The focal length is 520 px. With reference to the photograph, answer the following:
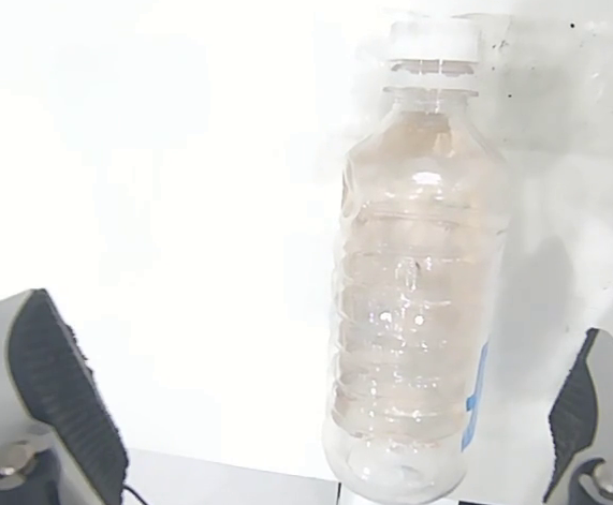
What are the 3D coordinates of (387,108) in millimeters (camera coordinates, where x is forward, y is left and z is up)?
(213, -33, 58)

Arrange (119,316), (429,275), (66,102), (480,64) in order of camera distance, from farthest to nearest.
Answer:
(119,316) → (66,102) → (480,64) → (429,275)

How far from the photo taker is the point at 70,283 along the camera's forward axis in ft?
0.871

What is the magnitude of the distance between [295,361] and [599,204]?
156 millimetres

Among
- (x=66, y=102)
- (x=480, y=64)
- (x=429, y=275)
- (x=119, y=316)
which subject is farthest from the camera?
(x=119, y=316)

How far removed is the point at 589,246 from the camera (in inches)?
8.56

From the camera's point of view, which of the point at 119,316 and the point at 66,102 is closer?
the point at 66,102

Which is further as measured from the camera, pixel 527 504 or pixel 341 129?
pixel 527 504

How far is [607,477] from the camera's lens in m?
0.081

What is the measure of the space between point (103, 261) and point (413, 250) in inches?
6.33

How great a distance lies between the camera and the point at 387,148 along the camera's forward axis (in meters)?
0.182

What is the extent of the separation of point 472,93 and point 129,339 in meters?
0.204

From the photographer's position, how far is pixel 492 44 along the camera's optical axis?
0.653ft

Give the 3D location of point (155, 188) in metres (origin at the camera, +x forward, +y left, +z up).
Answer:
(0.241, 0.069, 0.029)

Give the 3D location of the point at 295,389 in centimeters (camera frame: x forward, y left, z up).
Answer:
(26.4, 0.6, -7.2)

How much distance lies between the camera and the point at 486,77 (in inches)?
8.00

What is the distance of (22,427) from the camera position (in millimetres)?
91

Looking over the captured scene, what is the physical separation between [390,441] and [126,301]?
152 millimetres

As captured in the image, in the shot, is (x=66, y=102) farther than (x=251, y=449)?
No

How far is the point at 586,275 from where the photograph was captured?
22.1cm

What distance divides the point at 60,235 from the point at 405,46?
186 mm

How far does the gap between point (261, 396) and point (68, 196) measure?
0.138 m

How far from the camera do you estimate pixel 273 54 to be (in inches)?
8.38
